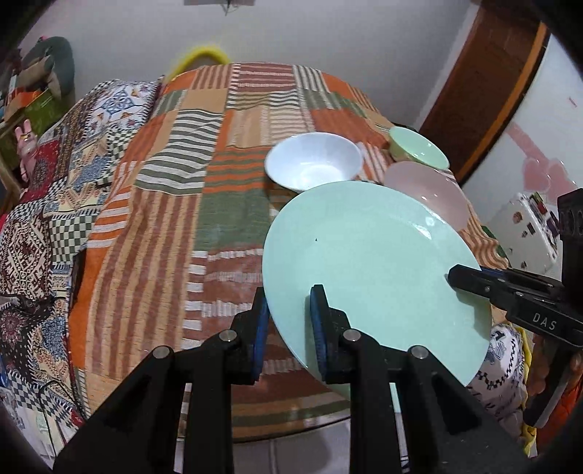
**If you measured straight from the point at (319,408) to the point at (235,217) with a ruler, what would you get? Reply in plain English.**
As the crow flies, the point at (319,408) to the point at (235,217) is 26.2 cm.

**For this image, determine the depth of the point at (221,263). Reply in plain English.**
In this image, the depth of the point at (221,263) is roughly 27.0 cm.

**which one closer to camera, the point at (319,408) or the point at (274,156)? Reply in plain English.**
Of the two, the point at (319,408) and the point at (274,156), the one nearest the camera is the point at (319,408).

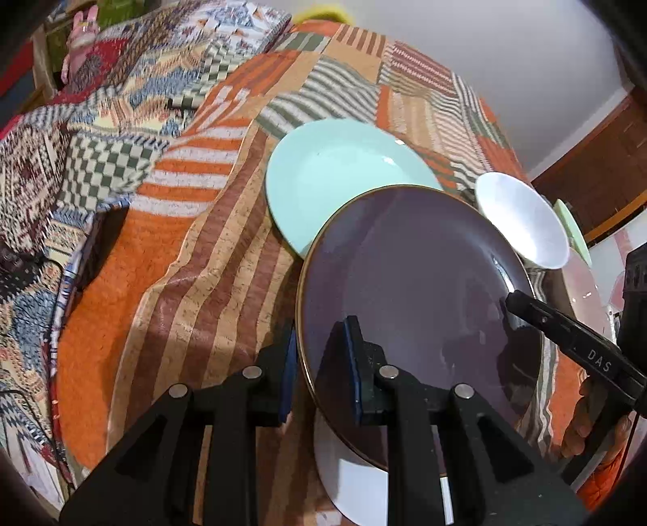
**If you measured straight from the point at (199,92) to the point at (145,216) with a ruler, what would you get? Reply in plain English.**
As the crow flies, the point at (199,92) to the point at (145,216) is 20.3 cm.

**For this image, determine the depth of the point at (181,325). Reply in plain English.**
In this image, the depth of the point at (181,325) is roughly 10.7 cm.

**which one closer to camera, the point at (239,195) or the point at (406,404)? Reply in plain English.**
Of the two, the point at (239,195) and the point at (406,404), the one nearest the camera is the point at (406,404).

